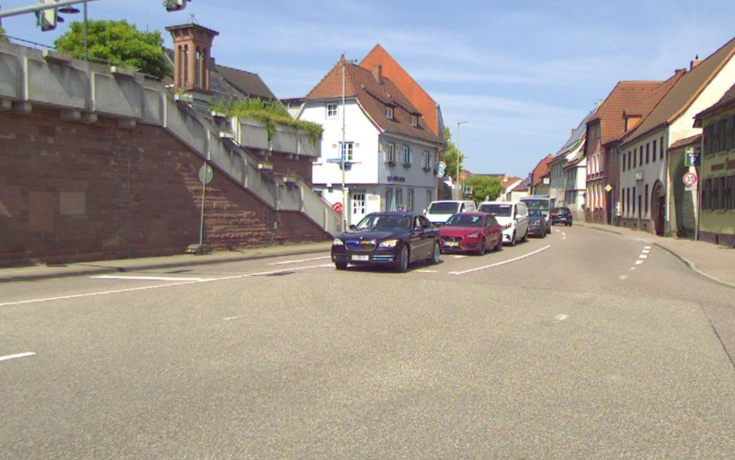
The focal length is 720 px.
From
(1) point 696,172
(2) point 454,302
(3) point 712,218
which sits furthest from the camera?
(1) point 696,172

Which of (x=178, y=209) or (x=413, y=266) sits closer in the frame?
(x=413, y=266)

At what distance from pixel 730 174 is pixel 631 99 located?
38.5 meters

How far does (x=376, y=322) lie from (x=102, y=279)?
24.1ft

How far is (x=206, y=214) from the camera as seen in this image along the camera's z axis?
82.3ft

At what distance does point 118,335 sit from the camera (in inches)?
312

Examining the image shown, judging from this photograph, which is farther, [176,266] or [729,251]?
[729,251]

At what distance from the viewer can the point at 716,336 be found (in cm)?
933

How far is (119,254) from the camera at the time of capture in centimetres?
2077

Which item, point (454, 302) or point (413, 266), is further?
point (413, 266)

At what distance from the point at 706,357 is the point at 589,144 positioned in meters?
66.6

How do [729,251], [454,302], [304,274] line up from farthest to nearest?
[729,251]
[304,274]
[454,302]

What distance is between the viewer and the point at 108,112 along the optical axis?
20573mm

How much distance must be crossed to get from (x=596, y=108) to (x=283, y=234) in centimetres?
4809

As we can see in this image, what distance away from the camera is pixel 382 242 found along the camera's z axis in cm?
1768

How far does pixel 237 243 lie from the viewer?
26.6 metres

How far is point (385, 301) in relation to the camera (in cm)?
1136

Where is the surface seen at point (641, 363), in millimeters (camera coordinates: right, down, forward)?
(2802, 1321, 7508)

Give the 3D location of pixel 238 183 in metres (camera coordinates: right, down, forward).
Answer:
(-4.89, -1.68, 26.78)

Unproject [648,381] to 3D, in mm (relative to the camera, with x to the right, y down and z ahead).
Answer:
(2563, 1340, 6714)

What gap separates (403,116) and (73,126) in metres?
31.2

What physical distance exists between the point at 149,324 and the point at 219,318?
98cm

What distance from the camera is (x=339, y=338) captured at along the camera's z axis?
8192mm
